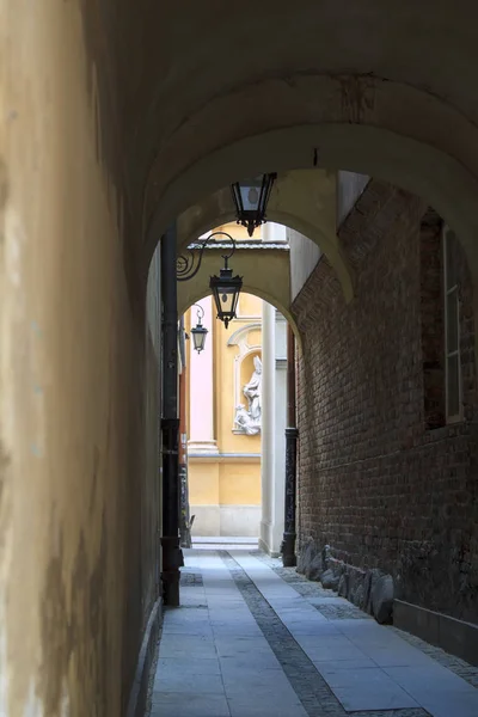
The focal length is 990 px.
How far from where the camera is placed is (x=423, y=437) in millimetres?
7828

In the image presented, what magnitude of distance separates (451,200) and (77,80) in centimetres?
504

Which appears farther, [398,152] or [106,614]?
[398,152]

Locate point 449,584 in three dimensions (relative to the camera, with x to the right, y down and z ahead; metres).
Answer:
(1.49, 1.60, 6.97)

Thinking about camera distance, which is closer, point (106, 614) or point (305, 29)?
point (106, 614)

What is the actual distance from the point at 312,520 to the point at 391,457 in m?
5.35

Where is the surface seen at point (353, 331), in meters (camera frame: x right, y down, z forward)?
(1.29, -0.30, 11.20)

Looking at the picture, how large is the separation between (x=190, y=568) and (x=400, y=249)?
8.71 m

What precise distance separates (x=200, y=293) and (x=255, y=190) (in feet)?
27.1

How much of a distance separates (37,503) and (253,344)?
31685 millimetres

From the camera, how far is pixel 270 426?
19578 millimetres

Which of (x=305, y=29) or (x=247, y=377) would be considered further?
(x=247, y=377)

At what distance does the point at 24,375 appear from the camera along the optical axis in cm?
119

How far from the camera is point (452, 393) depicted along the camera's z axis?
7.64m

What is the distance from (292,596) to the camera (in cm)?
1121

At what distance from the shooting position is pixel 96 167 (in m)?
2.16

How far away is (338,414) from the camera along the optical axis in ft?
39.6

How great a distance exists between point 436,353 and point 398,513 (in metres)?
1.61

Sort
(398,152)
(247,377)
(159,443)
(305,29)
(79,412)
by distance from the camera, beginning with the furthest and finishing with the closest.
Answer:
(247,377)
(159,443)
(398,152)
(305,29)
(79,412)

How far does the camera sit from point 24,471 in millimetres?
1189

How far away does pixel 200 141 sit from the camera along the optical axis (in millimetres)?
5629

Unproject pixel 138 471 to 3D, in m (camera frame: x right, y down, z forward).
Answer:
(-0.47, 0.53, 4.64)

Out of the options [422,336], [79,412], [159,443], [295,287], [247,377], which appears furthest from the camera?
[247,377]
